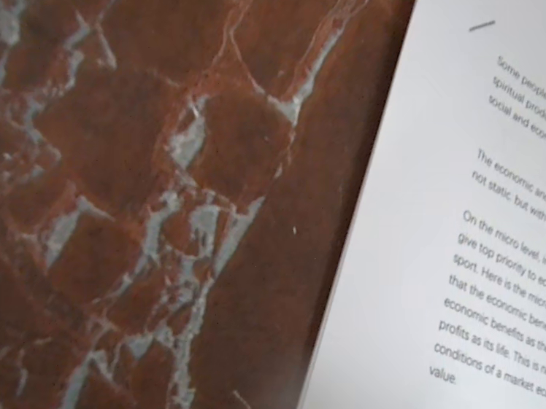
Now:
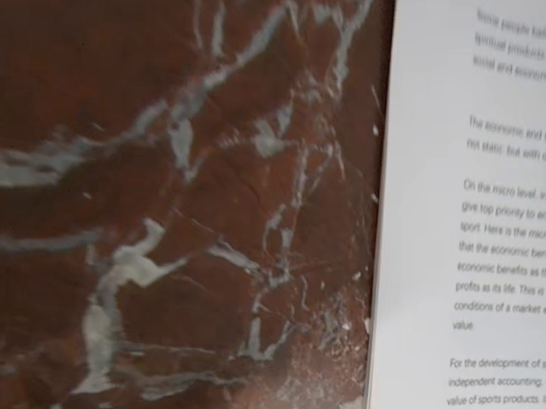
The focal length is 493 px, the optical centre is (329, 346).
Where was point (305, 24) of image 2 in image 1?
[121, 366]
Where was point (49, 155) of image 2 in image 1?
out of view
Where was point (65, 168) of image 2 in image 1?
out of view
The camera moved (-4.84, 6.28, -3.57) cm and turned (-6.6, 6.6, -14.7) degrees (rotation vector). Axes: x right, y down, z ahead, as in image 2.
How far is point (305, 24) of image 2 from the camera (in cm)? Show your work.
In image 1: (121, 366)
Lens distortion: small, but non-square pixels can throw off triangulation
Estimated depth ≈ 13.6 cm
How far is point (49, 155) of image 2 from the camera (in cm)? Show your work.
In image 1: out of view, so can't triangulate
Estimated depth ≈ 11.0 cm
